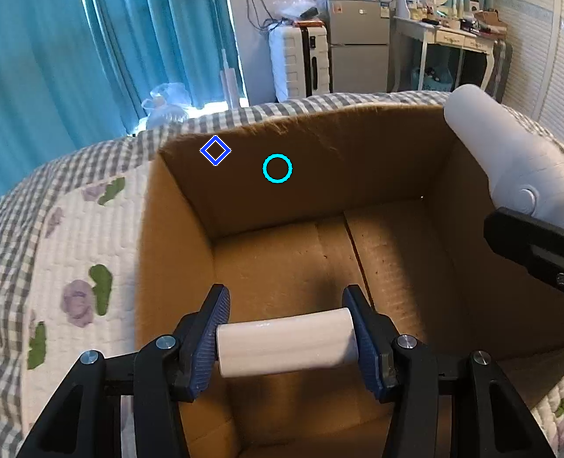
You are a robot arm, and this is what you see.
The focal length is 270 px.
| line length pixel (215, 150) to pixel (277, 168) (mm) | 43 |
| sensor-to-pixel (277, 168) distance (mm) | 170 |
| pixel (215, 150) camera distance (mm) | 147 |
